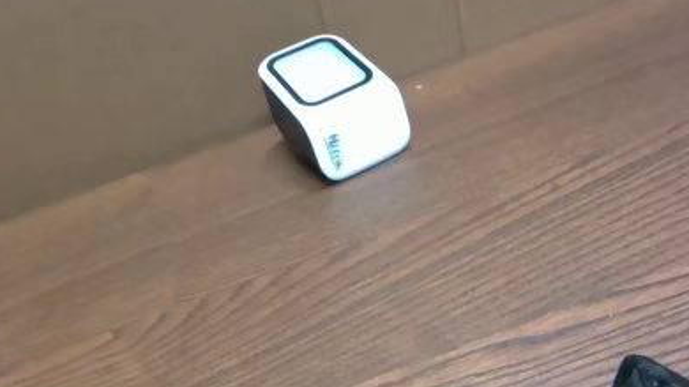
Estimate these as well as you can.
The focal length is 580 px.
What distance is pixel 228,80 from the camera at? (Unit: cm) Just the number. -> 60.5
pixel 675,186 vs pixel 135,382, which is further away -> pixel 675,186
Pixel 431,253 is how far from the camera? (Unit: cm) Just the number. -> 38.6
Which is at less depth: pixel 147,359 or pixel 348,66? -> pixel 147,359
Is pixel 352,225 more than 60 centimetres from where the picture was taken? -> No.
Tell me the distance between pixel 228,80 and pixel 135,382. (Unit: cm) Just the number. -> 35.6
